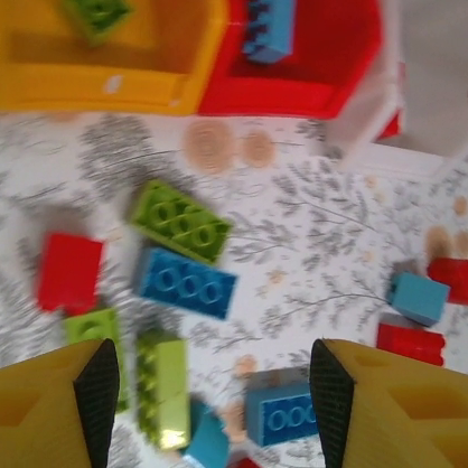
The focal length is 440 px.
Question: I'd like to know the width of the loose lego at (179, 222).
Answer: 3.5 centimeters

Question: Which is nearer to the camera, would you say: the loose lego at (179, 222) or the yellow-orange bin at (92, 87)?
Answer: The yellow-orange bin

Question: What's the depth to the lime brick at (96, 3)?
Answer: 26.2 centimeters

